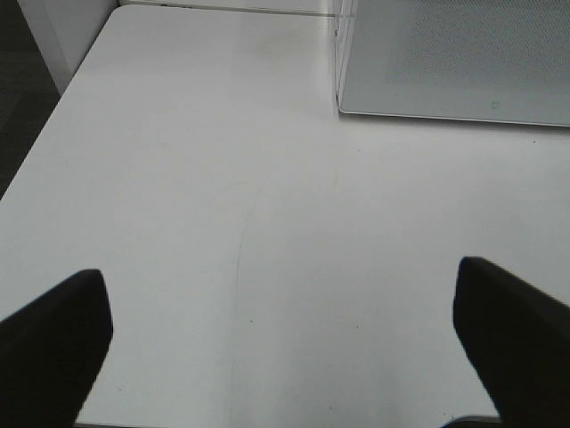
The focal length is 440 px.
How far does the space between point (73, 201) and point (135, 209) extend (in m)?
0.07

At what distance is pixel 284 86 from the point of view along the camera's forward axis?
0.58 meters

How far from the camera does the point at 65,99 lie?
557mm

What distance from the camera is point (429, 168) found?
49.0 cm

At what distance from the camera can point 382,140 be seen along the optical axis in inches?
20.34

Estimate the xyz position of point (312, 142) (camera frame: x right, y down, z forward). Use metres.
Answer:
(0.034, -0.061, 0.513)

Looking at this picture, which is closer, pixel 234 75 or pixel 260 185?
pixel 260 185

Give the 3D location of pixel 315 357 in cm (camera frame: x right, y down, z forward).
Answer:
(2.6, 13.1, 35.6)

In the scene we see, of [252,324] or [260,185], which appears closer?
[252,324]

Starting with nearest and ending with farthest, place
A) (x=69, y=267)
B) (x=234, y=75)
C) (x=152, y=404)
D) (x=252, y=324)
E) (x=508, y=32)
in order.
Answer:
(x=152, y=404) < (x=252, y=324) < (x=69, y=267) < (x=508, y=32) < (x=234, y=75)

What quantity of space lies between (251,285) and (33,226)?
0.22m

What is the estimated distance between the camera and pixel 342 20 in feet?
1.71

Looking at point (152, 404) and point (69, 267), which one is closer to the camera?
point (152, 404)

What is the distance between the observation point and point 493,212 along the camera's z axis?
451mm

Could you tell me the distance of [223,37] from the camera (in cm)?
65.0

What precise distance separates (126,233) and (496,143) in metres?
0.42

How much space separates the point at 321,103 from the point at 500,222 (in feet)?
0.81

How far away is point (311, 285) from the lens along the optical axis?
39.5 centimetres

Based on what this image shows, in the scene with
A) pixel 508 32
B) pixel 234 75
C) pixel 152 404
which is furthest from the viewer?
pixel 234 75

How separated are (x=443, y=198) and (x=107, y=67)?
1.520 ft

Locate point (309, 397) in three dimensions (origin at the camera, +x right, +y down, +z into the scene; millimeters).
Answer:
(20, 154, 337)

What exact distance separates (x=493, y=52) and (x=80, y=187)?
0.45 meters

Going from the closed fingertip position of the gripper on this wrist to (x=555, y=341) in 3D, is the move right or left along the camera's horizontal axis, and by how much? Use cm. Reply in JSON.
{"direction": "right", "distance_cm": 5.0}

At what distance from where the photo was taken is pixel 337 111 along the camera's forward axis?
1.803ft

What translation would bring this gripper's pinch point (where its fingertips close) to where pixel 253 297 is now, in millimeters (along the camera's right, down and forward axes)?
(-26, 59, 267)

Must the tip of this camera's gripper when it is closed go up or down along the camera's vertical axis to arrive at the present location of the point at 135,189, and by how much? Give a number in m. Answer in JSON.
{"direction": "up", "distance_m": 0.037}

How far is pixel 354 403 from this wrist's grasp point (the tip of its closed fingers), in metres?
0.25
